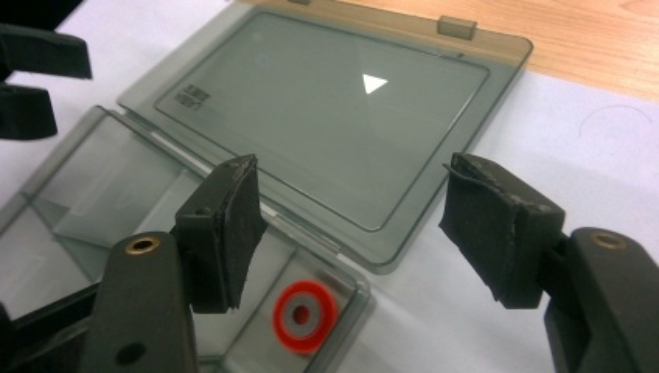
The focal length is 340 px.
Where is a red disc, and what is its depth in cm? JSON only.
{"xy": [305, 313], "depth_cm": 14.6}
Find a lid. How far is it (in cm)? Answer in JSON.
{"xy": [350, 90], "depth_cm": 19.6}
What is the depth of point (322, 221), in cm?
16.7
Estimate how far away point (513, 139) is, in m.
0.154
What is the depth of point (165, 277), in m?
0.062
